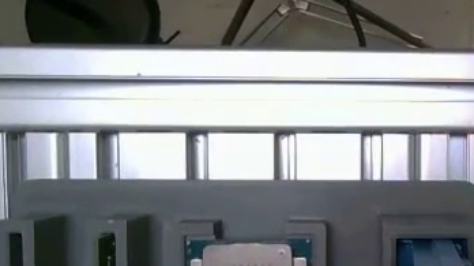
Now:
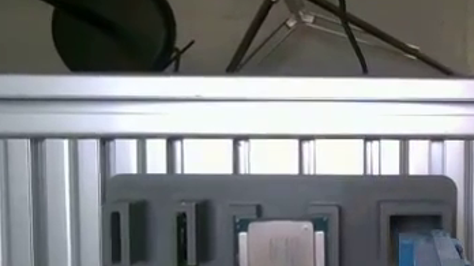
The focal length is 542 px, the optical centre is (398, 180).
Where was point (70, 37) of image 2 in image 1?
[43, 26]
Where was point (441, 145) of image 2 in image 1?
[464, 141]
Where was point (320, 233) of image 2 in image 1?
[301, 260]
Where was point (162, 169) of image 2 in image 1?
[91, 174]
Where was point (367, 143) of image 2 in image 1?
[365, 139]
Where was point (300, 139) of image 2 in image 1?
[276, 134]
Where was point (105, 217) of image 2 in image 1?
[0, 240]
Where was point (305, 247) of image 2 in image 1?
out of view
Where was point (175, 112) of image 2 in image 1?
[108, 97]
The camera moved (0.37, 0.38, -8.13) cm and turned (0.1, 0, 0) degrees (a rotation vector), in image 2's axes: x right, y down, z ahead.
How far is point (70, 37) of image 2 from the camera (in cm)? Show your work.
In image 1: (43, 26)
Lens distortion: too large to triangulate
Estimated depth: about 102.9 cm
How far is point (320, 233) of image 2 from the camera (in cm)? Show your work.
In image 1: (301, 260)
Lens distortion: small
Without the rotation = (301, 260) rotated by (-0.1, 0, 0) degrees = (301, 261)
Disparity in y = 261 - 233 = 28 px
Pixels from centre = 261 - 180 = 81 px
Depth = (focal length * move down - pixels from centre * move ahead) / disparity = (542 * 0.38 - 81 * (-8.13)) / 28 = (205.96 - (-658.53)) / 28 = 864.49 / 28 = 30.9 cm
